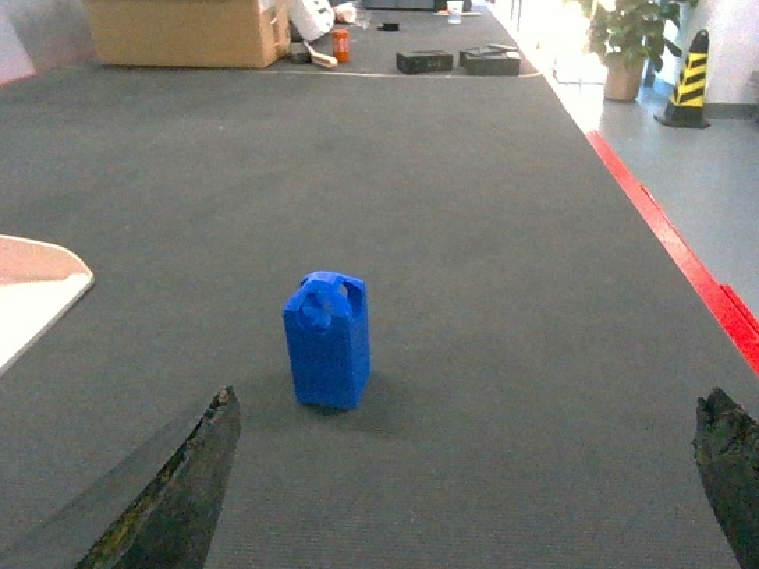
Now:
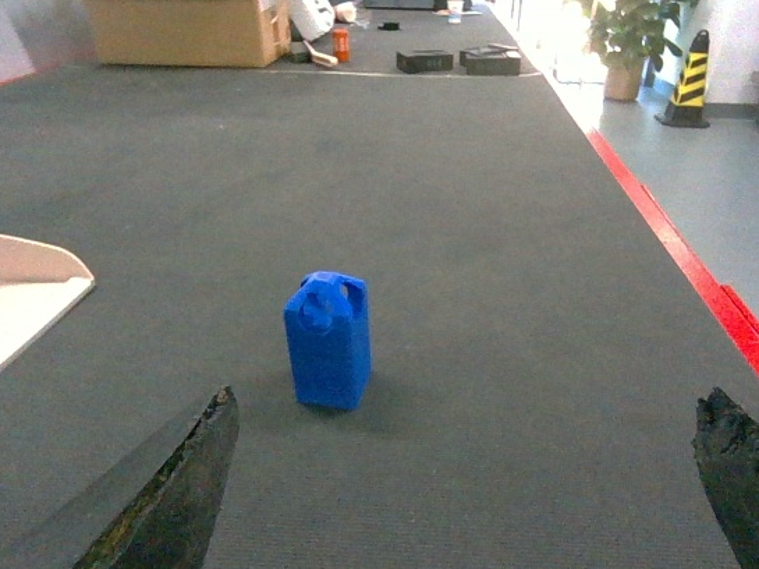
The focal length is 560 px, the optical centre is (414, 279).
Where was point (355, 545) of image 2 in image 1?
[355, 545]
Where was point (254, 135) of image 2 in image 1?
[254, 136]
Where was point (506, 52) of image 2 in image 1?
[505, 52]
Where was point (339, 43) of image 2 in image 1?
[338, 44]
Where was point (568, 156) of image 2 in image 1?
[568, 157]
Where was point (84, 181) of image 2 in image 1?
[84, 182]
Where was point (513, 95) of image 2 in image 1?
[512, 96]
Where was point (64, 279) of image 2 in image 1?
[64, 278]
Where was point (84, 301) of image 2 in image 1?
[83, 300]
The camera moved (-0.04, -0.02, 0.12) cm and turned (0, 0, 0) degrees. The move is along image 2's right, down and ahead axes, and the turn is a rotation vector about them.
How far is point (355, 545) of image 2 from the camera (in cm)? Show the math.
In image 1: (355, 545)
Lens distortion: small
Corrected for the turn = (355, 545) rotated by (0, 0, 0) degrees = (355, 545)
Parallax in x = 355 - 355 = 0 px, too small to triangulate
Depth by eye ≈ 30.6 cm
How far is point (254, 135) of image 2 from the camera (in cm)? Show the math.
In image 1: (254, 136)
Lens distortion: small
Corrected for the turn = (254, 136) rotated by (0, 0, 0) degrees = (254, 136)
Parallax in y = 136 - 135 = 1 px, too small to triangulate
Depth by eye ≈ 96.2 cm
